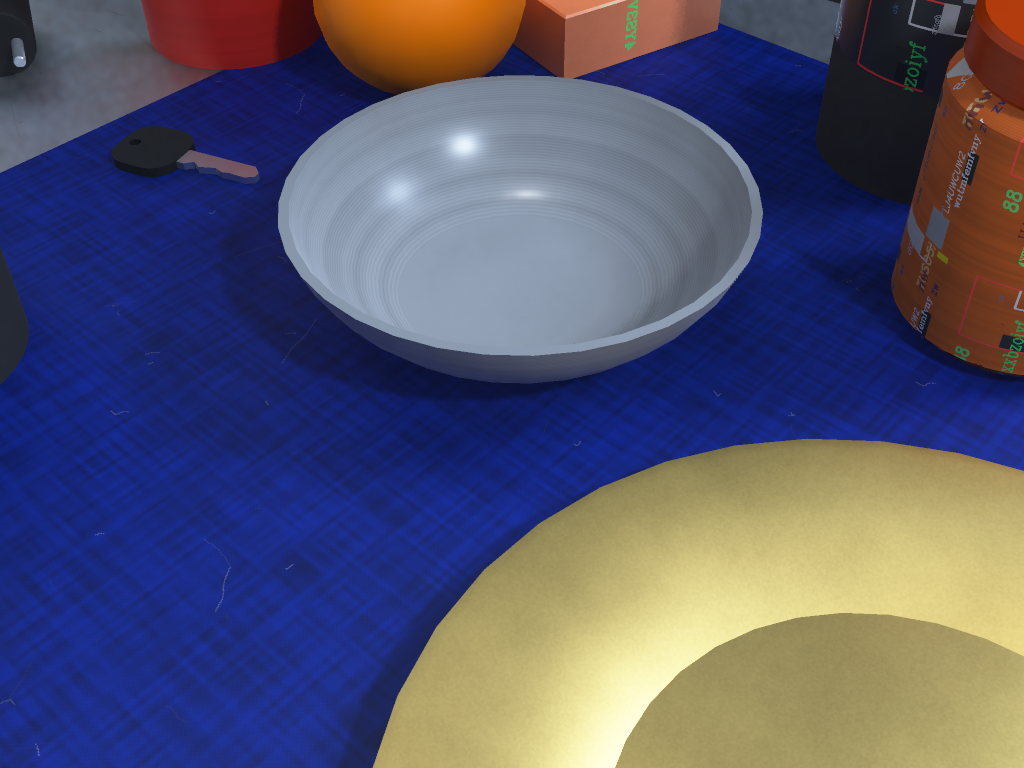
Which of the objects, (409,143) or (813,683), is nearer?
(813,683)

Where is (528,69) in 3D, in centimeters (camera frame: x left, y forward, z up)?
(-0.6, 46.8, 12.2)

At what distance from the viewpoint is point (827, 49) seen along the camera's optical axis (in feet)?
1.57

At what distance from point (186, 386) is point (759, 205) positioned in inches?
6.61

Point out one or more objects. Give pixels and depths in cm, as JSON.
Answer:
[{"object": "bowl", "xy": [520, 225], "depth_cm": 38.6}]

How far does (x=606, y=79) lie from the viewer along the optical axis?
46.2 centimetres

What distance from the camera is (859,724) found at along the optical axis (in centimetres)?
25.6

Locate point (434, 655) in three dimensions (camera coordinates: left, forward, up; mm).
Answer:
(16, 257, -58)

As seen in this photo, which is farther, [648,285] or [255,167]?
[255,167]

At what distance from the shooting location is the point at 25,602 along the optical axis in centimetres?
28.5

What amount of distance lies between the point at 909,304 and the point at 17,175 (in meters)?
0.30

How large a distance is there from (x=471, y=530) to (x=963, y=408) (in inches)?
5.51

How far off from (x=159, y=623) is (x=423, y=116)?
184 millimetres

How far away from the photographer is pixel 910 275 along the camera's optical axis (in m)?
0.34

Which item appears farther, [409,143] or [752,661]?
[409,143]

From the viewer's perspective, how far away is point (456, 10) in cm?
40.7

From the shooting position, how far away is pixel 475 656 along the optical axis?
25.8cm

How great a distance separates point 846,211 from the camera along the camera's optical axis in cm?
39.8
